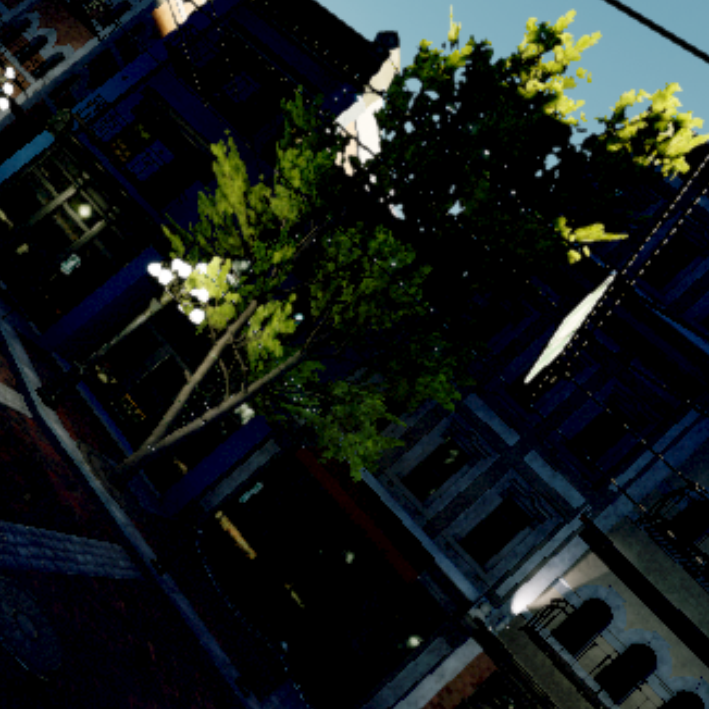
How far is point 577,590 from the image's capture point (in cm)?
1421

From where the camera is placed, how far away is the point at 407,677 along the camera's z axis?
13.6 m

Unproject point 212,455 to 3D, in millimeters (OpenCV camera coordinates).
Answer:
(-3118, 2141, 14625)

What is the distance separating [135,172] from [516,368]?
1053 cm

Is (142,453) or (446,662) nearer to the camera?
(142,453)

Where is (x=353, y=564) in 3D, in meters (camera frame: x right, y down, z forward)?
(-0.16, 4.58, 15.67)

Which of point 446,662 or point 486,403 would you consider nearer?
point 446,662

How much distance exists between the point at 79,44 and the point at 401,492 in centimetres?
1550

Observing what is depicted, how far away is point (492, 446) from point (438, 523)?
1940 mm

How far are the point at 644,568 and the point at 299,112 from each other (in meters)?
10.7

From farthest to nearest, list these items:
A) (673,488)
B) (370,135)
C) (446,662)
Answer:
(370,135) > (673,488) > (446,662)

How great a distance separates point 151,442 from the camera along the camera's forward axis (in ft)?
38.2

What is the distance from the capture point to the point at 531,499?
14661mm

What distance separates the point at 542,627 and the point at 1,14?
21.7 m

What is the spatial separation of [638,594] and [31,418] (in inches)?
449

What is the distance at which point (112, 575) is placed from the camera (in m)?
8.44

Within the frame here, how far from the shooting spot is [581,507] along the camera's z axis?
1448cm

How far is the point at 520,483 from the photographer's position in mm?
14680

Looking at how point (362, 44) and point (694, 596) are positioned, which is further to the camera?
point (362, 44)

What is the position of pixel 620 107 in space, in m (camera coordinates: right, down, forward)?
(4.18, -4.03, 12.07)

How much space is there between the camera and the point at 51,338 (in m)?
15.6

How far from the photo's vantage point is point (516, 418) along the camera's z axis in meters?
15.1

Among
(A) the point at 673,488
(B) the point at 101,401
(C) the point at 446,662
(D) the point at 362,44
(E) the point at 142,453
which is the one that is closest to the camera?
(E) the point at 142,453
